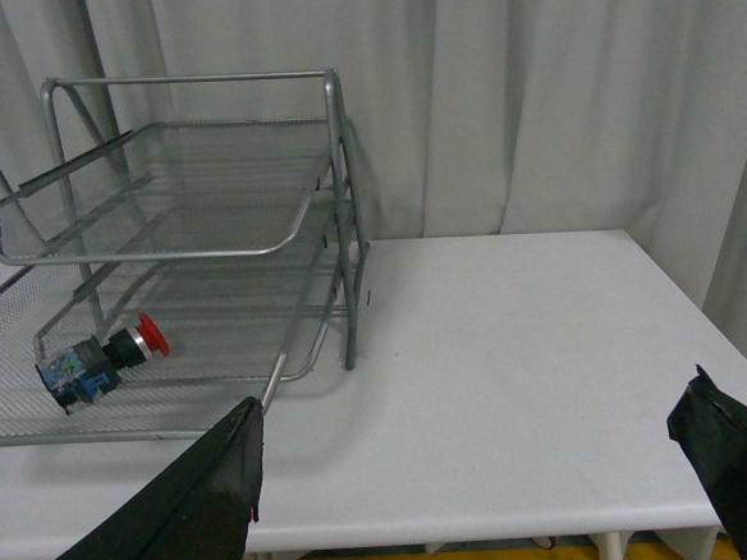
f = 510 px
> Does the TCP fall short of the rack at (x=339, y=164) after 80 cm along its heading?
no
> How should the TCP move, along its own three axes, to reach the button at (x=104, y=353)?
left by 22.5 cm, then down by 15.1 cm, then forward by 20.8 cm
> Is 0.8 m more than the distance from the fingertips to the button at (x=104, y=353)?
yes
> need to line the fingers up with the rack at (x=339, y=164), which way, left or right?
left
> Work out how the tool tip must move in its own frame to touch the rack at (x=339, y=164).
left by 7.9 cm, then down by 7.9 cm, then forward by 41.8 cm
